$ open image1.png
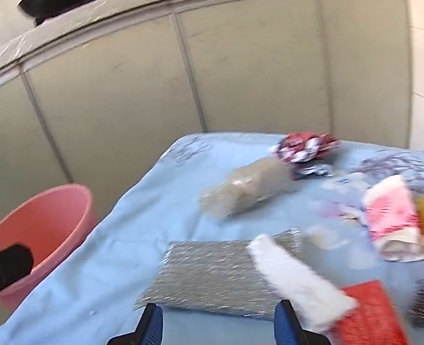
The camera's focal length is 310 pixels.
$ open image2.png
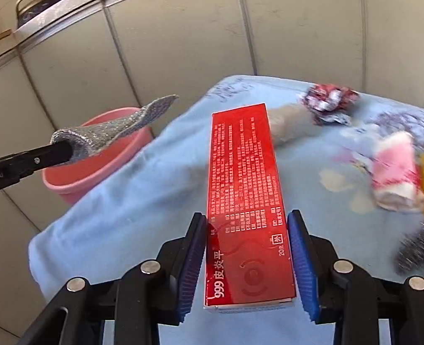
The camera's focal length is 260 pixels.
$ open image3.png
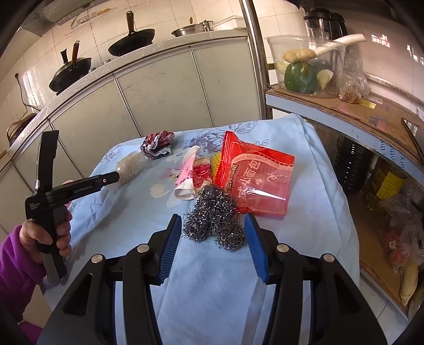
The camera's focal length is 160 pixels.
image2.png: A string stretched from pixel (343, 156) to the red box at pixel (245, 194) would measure 19.0 centimeters.
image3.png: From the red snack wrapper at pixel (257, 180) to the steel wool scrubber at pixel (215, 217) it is 5.4 centimeters.
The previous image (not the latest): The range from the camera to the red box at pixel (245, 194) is 12.6 centimeters.
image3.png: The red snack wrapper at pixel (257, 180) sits 15.5 centimeters from the camera.
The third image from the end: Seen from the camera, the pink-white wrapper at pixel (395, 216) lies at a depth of 21.8 centimeters.
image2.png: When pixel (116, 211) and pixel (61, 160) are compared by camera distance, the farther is pixel (116, 211).
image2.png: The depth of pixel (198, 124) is 38.0 centimeters.
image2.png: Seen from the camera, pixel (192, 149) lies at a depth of 34.2 centimeters.
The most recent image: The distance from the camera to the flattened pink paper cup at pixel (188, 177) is 20.3 centimeters.
